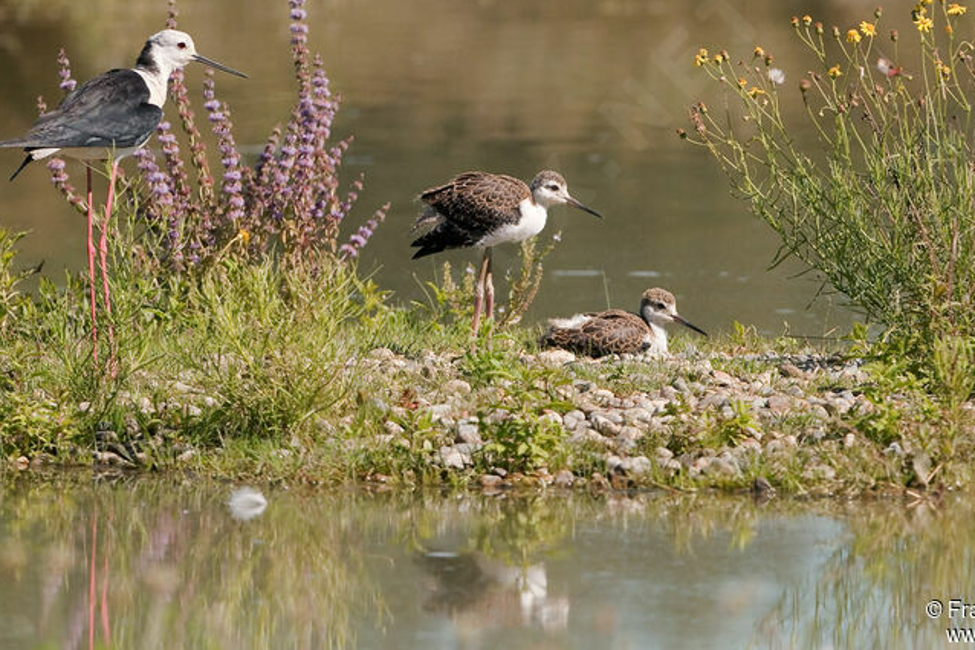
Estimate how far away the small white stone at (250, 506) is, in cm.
1562.5
